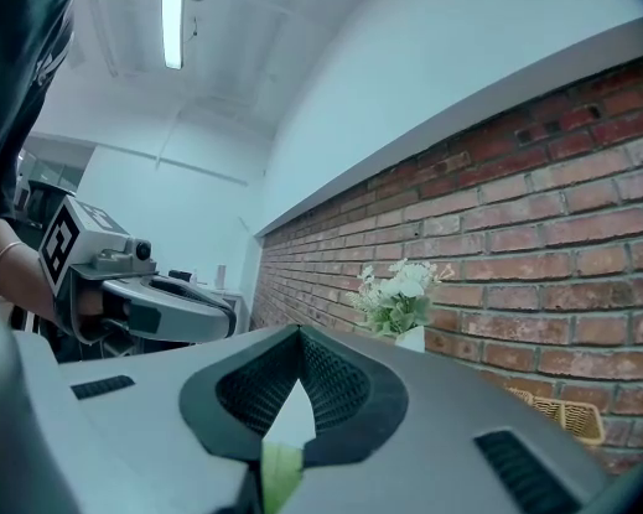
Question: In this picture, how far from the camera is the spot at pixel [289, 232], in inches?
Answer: 59.4 in.

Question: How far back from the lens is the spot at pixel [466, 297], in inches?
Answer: 15.0 in.

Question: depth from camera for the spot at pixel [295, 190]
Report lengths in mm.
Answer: 1122 mm.

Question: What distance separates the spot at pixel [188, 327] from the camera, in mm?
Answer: 115 mm.

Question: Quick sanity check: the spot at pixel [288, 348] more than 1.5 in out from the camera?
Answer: Yes.

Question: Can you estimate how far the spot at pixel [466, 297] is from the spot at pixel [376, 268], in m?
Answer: 0.311 m.

